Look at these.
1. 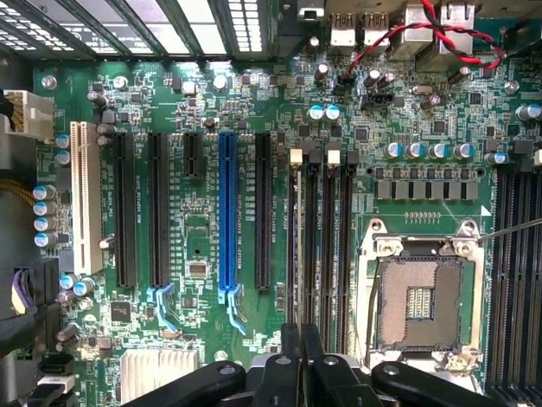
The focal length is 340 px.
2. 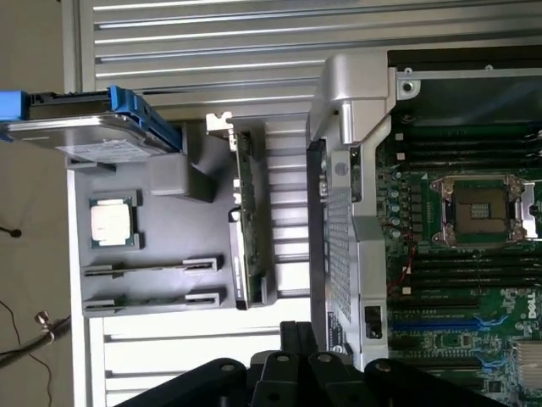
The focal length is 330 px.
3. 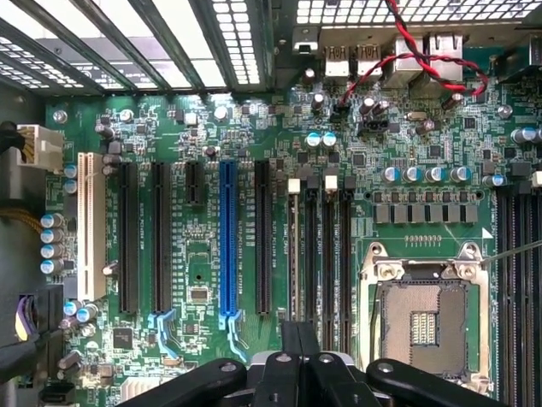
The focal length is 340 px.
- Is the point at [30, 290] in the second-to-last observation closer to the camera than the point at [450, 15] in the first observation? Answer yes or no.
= no
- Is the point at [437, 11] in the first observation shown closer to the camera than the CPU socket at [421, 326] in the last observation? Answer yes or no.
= yes
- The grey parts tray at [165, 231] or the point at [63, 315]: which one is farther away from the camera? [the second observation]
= point at [63, 315]
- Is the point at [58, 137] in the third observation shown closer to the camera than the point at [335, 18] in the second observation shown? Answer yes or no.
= yes
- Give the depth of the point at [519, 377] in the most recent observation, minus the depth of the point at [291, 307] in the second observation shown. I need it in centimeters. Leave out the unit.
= -17.0
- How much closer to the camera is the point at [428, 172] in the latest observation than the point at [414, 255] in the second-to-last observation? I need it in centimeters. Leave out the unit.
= 15.3
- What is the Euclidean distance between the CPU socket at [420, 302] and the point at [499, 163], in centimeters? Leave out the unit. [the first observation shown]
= 9.6
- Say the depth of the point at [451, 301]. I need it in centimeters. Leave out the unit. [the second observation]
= 34.9
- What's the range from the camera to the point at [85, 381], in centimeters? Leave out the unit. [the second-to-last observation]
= 36.9
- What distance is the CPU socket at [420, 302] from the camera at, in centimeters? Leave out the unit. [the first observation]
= 20.7
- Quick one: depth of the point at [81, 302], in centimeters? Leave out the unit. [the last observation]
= 20.5
